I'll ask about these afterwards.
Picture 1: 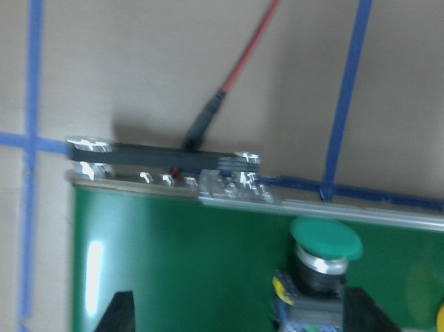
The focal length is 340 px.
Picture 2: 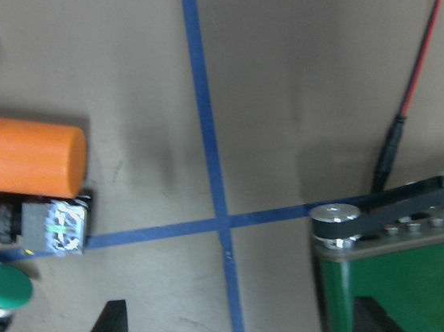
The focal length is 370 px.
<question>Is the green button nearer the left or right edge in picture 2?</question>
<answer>Left.</answer>
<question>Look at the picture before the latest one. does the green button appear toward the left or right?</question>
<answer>Right.</answer>
